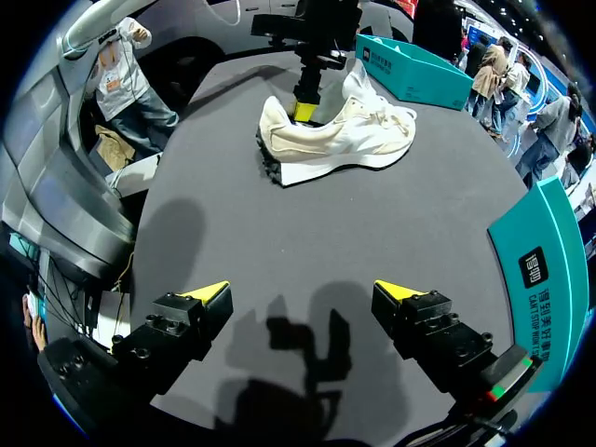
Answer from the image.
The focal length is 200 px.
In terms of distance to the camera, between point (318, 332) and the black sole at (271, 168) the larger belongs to the black sole at (271, 168).
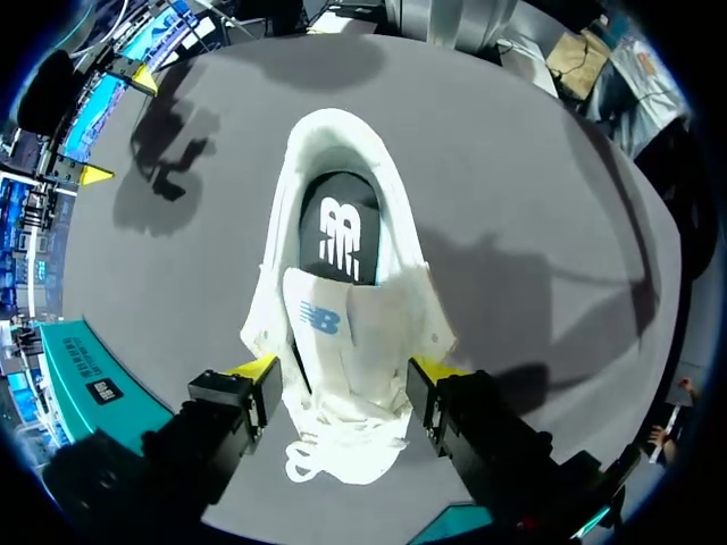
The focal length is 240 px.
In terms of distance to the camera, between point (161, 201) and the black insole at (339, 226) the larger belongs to point (161, 201).
